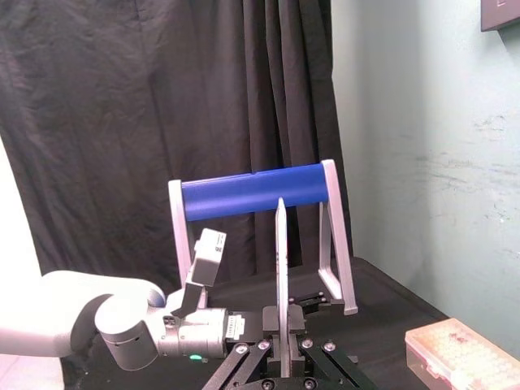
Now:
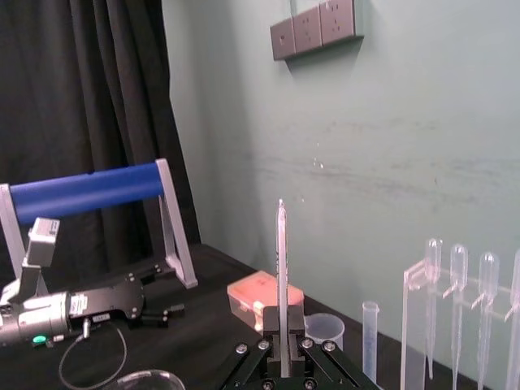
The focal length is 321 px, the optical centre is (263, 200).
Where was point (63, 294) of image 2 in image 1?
[221, 312]
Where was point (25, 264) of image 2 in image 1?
[189, 280]
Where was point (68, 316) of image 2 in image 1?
[224, 339]
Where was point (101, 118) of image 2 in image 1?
[261, 114]
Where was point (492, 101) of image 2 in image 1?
out of view
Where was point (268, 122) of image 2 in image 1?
[457, 115]
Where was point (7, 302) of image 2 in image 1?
[170, 314]
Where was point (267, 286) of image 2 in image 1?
[469, 347]
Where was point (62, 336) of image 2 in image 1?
[216, 357]
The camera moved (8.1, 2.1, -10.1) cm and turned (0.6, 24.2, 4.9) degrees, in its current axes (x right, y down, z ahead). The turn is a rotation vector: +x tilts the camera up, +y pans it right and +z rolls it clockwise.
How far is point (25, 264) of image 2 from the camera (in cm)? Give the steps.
Match in image 1: (189, 280)
Lens distortion: small
Without the rotation = (189, 280) rotated by (-0.6, -24.2, -4.9) degrees = (29, 315)
Disparity in y = 315 − 264 = 51 px
Pixels from centre = 315 − 200 = 115 px
Depth = (focal length × move down − pixels from centre × move ahead) ÷ disparity = (321 × 2.1 − 115 × (-10.1)) ÷ 51 = (674.1 − (-1161.5)) ÷ 51 = 1835.6 ÷ 51 = 36.0 cm
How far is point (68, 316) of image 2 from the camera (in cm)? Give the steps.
Match in image 1: (224, 339)
Lens distortion: small
Without the rotation = (224, 339) rotated by (-0.6, -24.2, -4.9) degrees = (84, 374)
Disparity in y = 374 − 316 = 58 px
Pixels from centre = 374 − 200 = 174 px
Depth = (focal length × move down − pixels from centre × move ahead) ÷ disparity = (321 × 2.1 − 174 × (-10.1)) ÷ 58 = (674.1 − (-1757.4)) ÷ 58 = 2431.5 ÷ 58 = 41.9 cm
